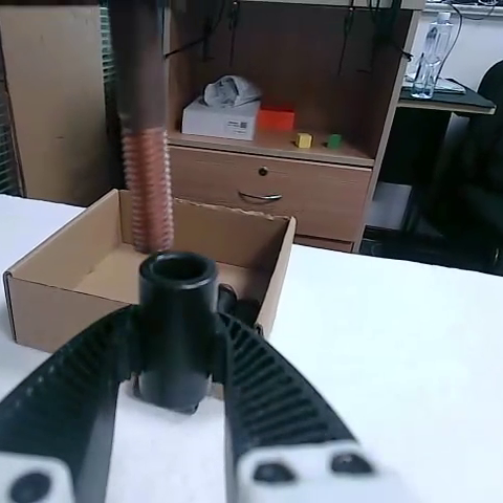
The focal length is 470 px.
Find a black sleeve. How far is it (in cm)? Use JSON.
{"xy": [177, 326], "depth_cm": 12.7}
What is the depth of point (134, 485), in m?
0.25
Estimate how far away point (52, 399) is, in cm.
9.6
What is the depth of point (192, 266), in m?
0.14
